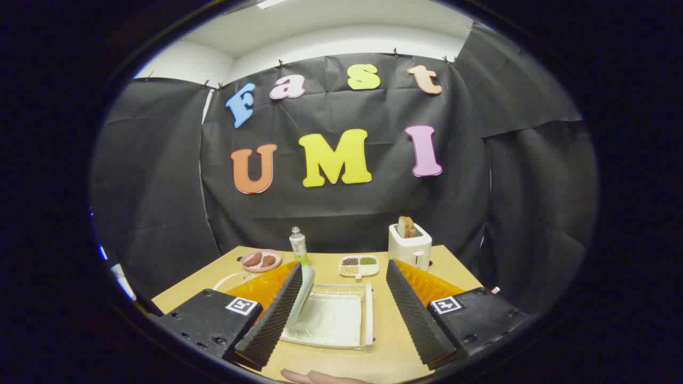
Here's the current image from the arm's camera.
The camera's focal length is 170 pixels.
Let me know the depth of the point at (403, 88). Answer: Close to 30.5 inches.
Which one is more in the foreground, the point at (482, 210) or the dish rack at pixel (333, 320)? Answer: It looks like the dish rack at pixel (333, 320) is nearer.
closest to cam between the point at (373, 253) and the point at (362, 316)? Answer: That's the point at (362, 316).
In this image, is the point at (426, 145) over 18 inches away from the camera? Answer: Yes.
